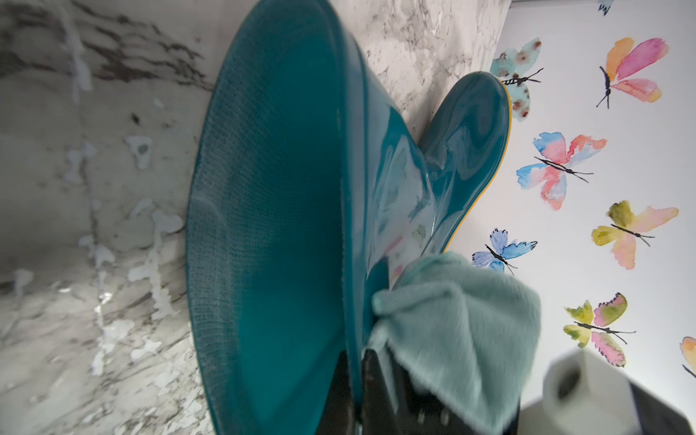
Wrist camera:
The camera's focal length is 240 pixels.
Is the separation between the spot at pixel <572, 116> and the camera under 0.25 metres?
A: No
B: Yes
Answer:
A
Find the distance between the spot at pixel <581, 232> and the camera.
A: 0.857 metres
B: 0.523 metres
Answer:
B
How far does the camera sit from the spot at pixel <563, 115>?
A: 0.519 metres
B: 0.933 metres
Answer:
A
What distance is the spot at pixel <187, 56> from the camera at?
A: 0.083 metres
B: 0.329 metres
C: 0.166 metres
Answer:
A
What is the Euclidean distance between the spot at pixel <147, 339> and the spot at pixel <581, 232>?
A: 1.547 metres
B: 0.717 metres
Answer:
B
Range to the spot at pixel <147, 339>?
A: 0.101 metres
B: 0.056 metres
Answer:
A
